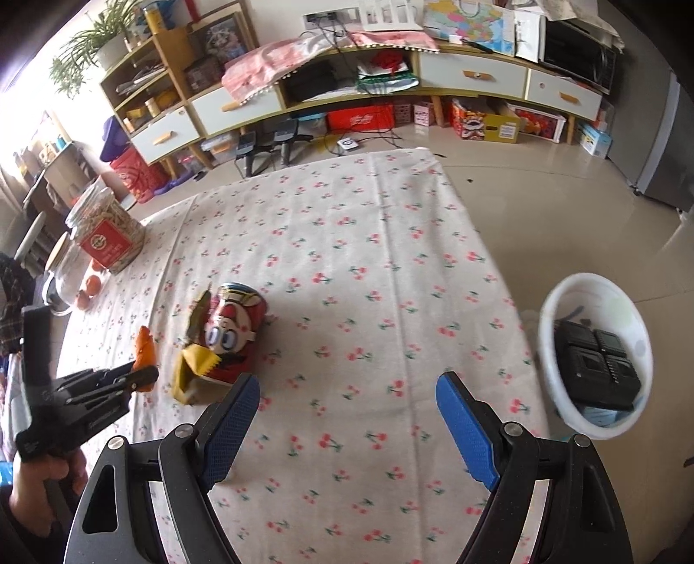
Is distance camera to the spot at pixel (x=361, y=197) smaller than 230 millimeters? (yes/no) no
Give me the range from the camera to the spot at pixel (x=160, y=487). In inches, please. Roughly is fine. 7 inches
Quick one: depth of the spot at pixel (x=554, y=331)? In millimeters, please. 220 millimeters
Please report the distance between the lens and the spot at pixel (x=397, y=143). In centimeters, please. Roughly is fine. 90 centimeters
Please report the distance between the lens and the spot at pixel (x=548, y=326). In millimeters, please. 205 millimeters
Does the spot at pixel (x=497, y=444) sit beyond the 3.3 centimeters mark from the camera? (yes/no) yes
